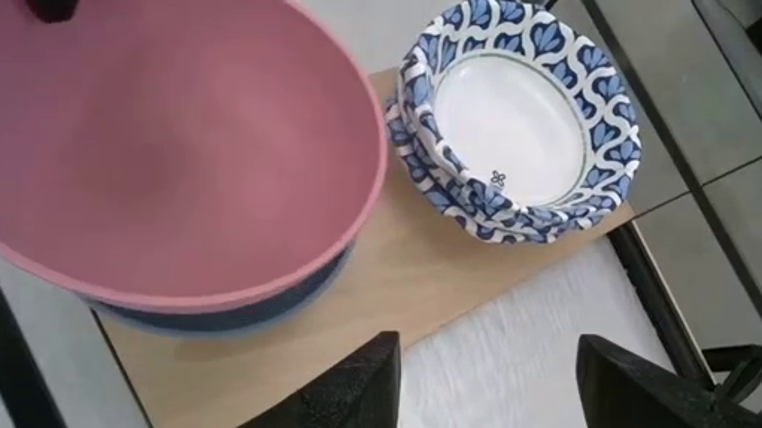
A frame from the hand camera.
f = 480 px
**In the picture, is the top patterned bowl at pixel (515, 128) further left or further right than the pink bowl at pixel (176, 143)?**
right

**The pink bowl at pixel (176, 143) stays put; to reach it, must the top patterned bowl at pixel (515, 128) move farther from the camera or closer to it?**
closer

